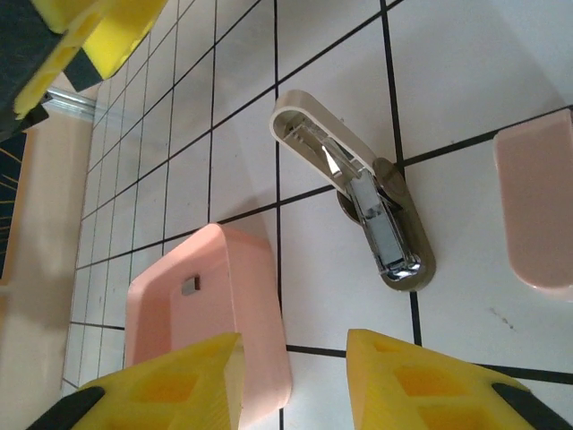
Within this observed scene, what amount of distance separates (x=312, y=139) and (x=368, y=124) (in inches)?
2.15

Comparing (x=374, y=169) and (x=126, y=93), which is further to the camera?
(x=126, y=93)

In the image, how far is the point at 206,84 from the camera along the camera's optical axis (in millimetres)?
381

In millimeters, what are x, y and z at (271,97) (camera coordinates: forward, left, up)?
(288, 12, 99)

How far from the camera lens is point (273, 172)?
0.893 feet

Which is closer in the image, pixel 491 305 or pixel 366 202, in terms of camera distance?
pixel 491 305

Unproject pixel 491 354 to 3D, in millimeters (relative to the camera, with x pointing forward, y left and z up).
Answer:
(146, -85, -56)

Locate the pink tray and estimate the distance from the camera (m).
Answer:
[259, 296], 0.229 m

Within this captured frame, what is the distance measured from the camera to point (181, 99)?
0.425 meters

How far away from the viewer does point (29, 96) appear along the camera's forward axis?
98 millimetres

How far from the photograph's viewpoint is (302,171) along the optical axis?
9.76 inches

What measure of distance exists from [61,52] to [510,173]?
14.3 centimetres

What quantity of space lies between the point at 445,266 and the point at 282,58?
0.681 feet

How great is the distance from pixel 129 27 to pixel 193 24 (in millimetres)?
296

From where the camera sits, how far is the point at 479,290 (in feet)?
0.501

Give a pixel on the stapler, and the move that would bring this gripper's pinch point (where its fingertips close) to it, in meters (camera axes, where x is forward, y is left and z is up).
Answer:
(376, 211), offset (0.082, -0.043, 0.038)

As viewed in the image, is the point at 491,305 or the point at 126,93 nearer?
the point at 491,305

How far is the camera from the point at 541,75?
0.482 feet

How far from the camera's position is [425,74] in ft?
0.614
